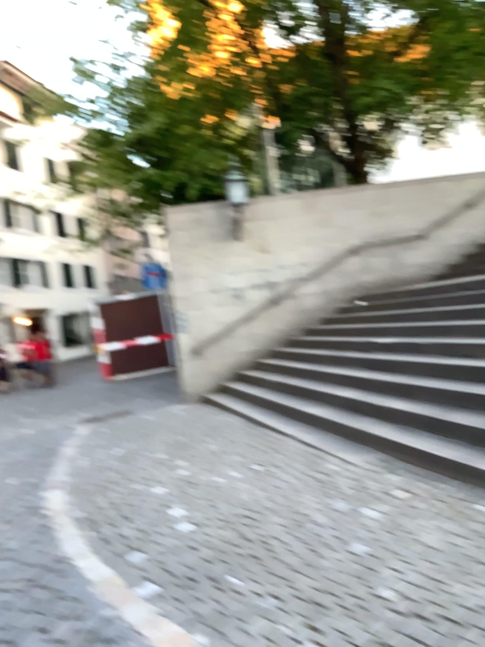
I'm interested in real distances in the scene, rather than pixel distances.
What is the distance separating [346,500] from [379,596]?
1210mm

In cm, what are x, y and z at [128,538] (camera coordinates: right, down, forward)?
(-76, 149, 366)

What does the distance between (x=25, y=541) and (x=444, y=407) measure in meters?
3.44

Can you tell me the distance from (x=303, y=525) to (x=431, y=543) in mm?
792

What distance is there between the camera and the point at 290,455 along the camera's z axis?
4684 millimetres

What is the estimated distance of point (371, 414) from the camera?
4938 millimetres

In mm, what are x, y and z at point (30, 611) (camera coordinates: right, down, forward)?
(-1125, 1572, 2898)

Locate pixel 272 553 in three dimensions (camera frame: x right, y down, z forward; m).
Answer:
(0.18, 1.34, 3.07)

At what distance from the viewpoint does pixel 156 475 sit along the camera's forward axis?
15.7ft

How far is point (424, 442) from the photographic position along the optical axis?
4.18 metres

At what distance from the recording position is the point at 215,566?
10.0ft

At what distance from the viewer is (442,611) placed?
2256 millimetres

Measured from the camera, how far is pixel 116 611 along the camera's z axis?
2.77m

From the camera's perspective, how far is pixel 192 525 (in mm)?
3664

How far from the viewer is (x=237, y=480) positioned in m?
4.32
